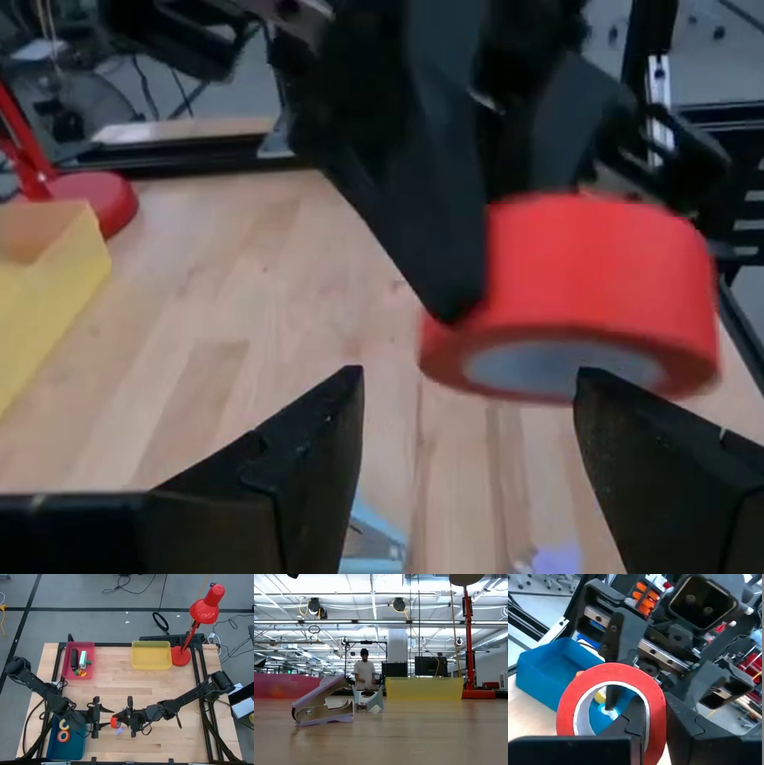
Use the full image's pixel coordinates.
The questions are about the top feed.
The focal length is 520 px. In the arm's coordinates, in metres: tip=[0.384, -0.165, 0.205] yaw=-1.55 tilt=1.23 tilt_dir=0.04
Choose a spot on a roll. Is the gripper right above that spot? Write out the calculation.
Roll: at (565, 299)
Going straight down, the gripper lands at: (465, 382)
Offset right in the image: about 0.015 m
Offset up in the image: about -0.010 m (measured in the arm's xy plane; from this camera angle, the point appears above the landing spot)
Image right, in the arm's axes = (cos(yaw), sin(yaw)) = (cos(-1.55), sin(-1.55)) = (0.021, -1.000)
Image up, in the arm's axes = (-sin(yaw), cos(yaw)) = (1.000, 0.021)
Move = offset right * image right + offset up * image up = 0.015 * (0.021, -1.000) + (-0.010) * (1.000, 0.021) = (-0.010, -0.015) m
Target = tip + move = (0.384, -0.165) + (-0.010, -0.015) = (0.374, -0.180) m
Distance to move = sqrt((-0.010)^2 + (-0.015)^2) = 0.018 m
Lined up (within 0.02 m)? 0.018 < 0.02, so yes
